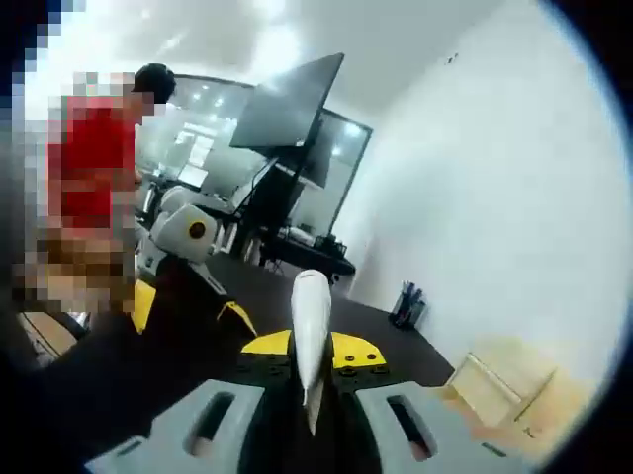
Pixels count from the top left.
Q: Please identify which of the point at x=305, y=214 and the point at x=376, y=361 is nearest the camera.
A: The point at x=376, y=361.
Q: What's the length of the vector from the point at x=366, y=296 to the point at x=268, y=229?
A: Around 64.5 centimeters.
Q: What's nearer the camera in this picture, the point at x=311, y=219 or the point at x=312, y=319?
A: The point at x=312, y=319.
Q: Estimate depth: the point at x=268, y=229.
A: Around 113.6 centimeters.
Q: The point at x=376, y=361 from the point at x=305, y=214, distance?
A: Around 248.3 centimeters.
Q: Compute the depth of the point at x=298, y=157 in camera coordinates.
A: Around 103.6 centimeters.
